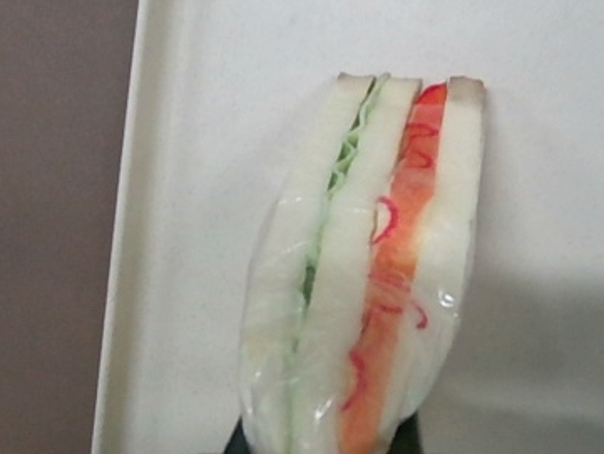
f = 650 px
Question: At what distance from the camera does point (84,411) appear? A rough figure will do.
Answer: 0.25 m

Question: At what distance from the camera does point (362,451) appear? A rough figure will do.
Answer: 0.12 m

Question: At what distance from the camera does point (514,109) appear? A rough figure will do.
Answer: 0.20 m

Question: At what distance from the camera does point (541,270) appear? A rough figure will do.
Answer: 0.20 m

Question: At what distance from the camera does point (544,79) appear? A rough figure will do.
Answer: 0.19 m

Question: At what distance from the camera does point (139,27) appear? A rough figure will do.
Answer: 0.22 m

